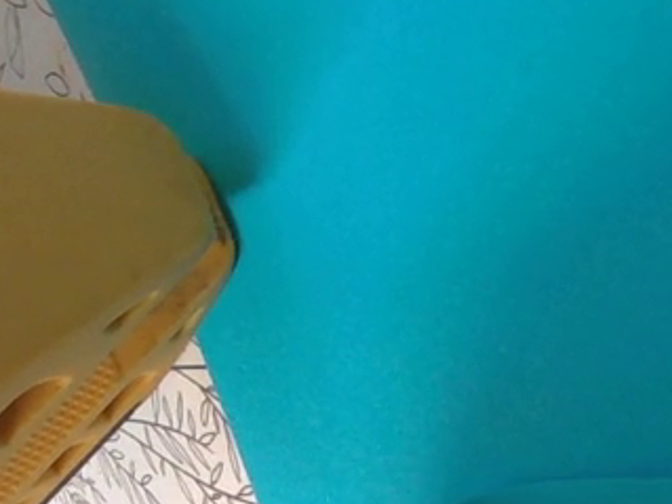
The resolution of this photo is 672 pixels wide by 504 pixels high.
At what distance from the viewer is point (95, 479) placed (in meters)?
0.168

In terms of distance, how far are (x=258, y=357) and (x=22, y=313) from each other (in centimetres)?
3.7

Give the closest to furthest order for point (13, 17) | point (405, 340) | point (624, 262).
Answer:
point (624, 262) → point (405, 340) → point (13, 17)

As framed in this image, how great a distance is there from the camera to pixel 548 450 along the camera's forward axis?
7.2cm

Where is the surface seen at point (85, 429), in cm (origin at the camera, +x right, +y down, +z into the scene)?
(-3.2, 2.3, 10.7)

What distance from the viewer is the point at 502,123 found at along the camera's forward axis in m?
0.067

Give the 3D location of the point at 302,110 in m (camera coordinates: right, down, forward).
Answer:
(-0.003, -0.014, 0.086)

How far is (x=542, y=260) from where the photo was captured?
0.068 meters

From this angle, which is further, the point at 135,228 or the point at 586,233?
the point at 135,228

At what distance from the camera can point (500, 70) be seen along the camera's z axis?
0.066 m

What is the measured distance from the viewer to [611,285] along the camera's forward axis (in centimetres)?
6.3

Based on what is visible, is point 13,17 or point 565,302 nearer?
point 565,302

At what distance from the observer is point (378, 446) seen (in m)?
0.091

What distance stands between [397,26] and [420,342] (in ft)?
0.097

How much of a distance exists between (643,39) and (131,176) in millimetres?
51

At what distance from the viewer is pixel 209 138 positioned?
0.330ft

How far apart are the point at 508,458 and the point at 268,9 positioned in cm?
5.0

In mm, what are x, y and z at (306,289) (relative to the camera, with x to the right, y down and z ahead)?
(-3, 4, 94)

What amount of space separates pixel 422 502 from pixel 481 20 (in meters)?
0.050

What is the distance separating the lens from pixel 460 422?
0.080 meters

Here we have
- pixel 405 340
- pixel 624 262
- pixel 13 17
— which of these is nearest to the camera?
pixel 624 262

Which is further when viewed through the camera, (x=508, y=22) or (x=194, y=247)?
(x=194, y=247)
